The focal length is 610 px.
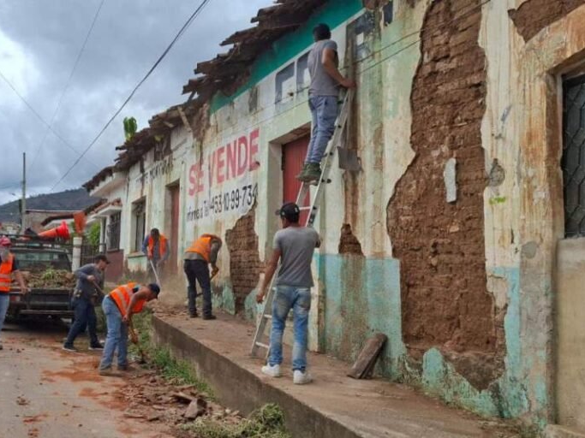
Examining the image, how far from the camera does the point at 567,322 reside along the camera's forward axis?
386 centimetres

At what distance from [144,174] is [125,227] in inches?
112

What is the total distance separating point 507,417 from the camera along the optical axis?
4260 millimetres

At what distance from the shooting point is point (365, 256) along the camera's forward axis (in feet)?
20.1

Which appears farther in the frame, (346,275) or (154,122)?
(154,122)

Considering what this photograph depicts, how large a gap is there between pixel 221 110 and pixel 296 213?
18.9 feet

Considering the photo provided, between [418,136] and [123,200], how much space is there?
49.5ft

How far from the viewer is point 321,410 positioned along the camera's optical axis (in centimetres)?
436

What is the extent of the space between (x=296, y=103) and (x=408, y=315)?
11.9ft

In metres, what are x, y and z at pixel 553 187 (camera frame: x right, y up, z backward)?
(1.72, 0.21, -4.04)

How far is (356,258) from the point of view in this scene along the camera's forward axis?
629cm

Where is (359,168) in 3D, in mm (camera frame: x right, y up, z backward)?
(688, 525, -6286)

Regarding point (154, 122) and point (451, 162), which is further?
point (154, 122)

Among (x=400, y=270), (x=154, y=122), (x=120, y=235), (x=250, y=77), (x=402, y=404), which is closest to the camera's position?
(x=402, y=404)

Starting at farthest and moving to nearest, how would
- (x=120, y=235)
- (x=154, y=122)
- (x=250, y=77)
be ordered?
1. (x=120, y=235)
2. (x=154, y=122)
3. (x=250, y=77)

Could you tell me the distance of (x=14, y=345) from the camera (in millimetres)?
9802

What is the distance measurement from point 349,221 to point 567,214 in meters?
2.67

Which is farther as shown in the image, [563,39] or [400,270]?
[400,270]

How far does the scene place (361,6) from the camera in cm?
654

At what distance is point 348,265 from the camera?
6.40m

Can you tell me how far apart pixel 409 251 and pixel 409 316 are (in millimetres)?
586

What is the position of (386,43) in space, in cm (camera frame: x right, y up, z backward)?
(93, 173, -600)

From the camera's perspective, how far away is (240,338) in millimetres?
7730
